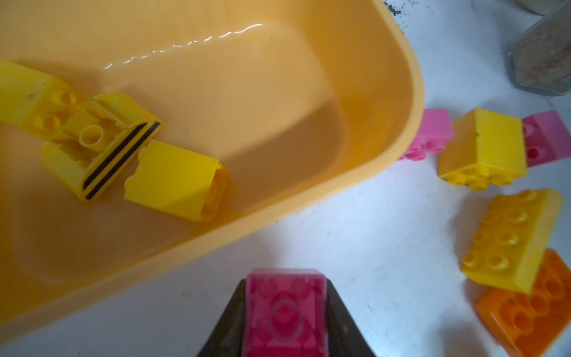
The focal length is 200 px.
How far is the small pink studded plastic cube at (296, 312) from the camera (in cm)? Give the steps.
Physical size ≈ 2.9 cm
Edge pixels: (245, 312), (325, 312)
Apparent size = 325 − 245 = 80 px
Distance from the camera = focal length × physical size / apparent size = 200 × 2.9 / 80 = 7.2 cm
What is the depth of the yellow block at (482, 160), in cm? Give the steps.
Physical size ≈ 5.2 cm
Edge pixels: (482, 109), (482, 189)
Apparent size = 189 − 109 = 80 px
Distance from the camera = focal length × physical size / apparent size = 200 × 5.2 / 80 = 13.0 cm
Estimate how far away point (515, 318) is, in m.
0.12
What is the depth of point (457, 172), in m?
0.14
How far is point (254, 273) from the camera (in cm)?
7.9
